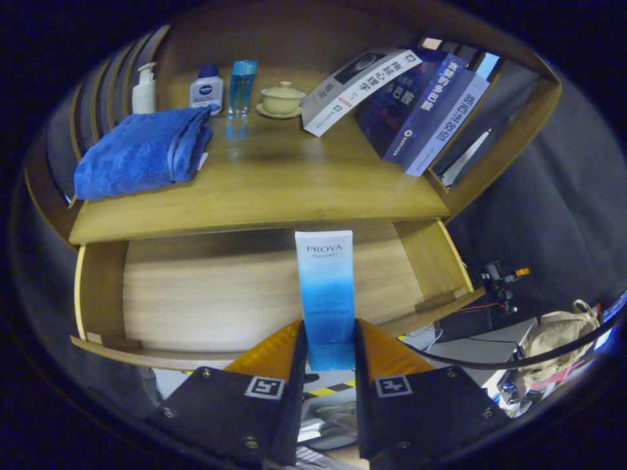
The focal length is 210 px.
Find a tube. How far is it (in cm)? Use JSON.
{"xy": [322, 247], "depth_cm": 13.4}
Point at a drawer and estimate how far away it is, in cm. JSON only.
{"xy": [186, 296], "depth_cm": 23.2}
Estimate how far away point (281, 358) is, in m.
0.09
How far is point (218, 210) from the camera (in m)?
0.19
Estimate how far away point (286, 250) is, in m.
0.31
